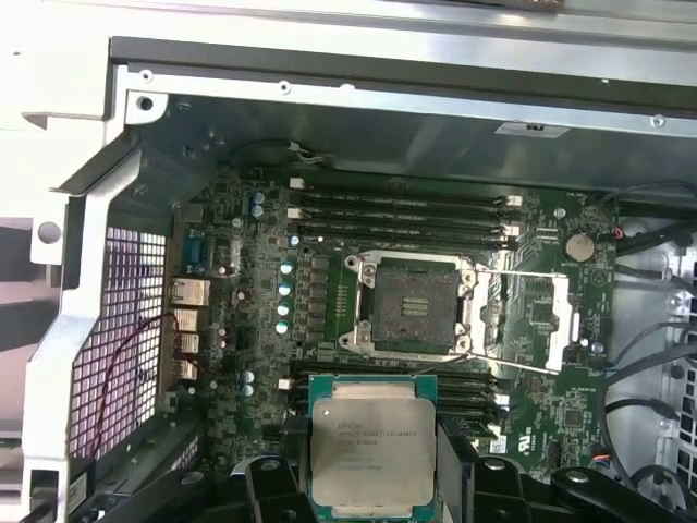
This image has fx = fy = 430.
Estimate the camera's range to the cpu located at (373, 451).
Roughly 14.9 centimeters from the viewpoint.

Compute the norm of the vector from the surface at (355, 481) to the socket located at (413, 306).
Close to 16.9 centimeters.

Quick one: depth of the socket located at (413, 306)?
30.6 centimeters, roughly.

